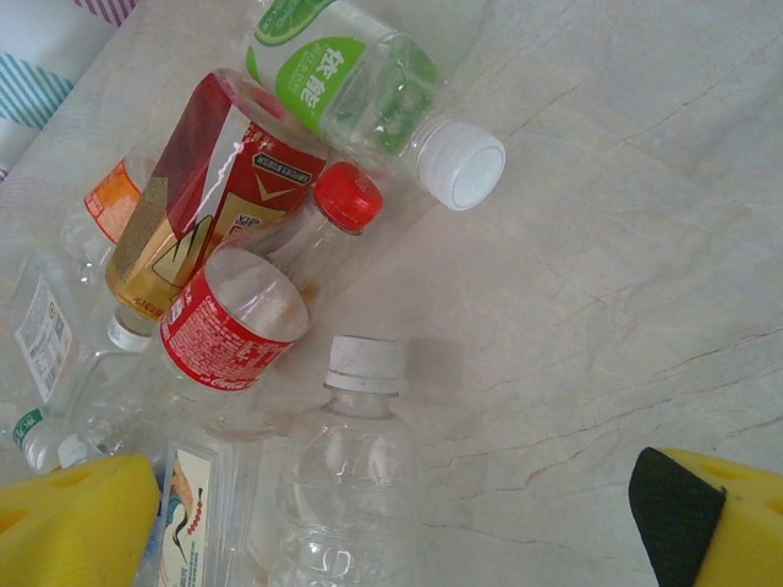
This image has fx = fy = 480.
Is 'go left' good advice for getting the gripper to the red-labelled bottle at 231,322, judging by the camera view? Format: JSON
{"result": "yes"}

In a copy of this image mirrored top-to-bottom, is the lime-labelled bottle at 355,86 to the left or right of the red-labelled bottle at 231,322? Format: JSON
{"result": "right"}

